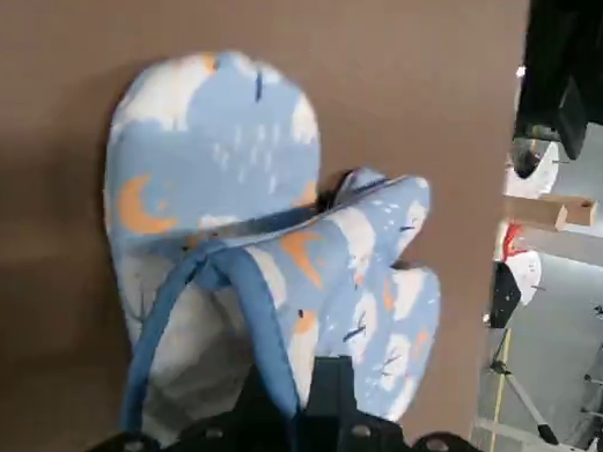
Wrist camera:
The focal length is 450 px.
<question>Is pixel column 538, row 116 farther from the camera than pixel column 590, row 279, or is it the other way around? Answer in JSON.</question>
<answer>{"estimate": "pixel column 590, row 279"}</answer>
<question>Depth of pixel column 26, row 97 from the viewer, in cm? Roughly is fine. Answer in JSON.</question>
<answer>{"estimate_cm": 16}</answer>
<question>Pixel column 292, row 160 — depth, in cm? Roughly is fine. Answer in JSON.</question>
<answer>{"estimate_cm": 22}</answer>
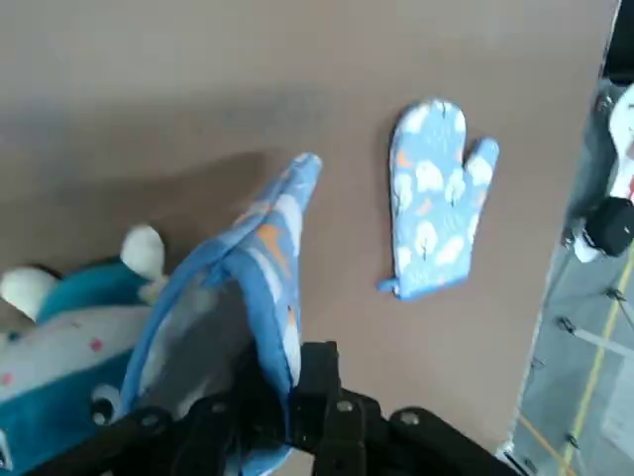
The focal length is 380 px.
<question>Is pixel column 110, row 222 farther from the camera than pixel column 491, row 245, or is it the other way around? Answer in JSON.</question>
<answer>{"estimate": "pixel column 491, row 245"}</answer>
<question>Depth of pixel column 394, row 338 from the viewer, in cm? Roughly is fine. Answer in JSON.</question>
<answer>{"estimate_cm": 59}</answer>
<question>Pixel column 592, row 37 — depth, in cm? Roughly is fine. Answer in JSON.</question>
<answer>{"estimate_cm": 53}</answer>
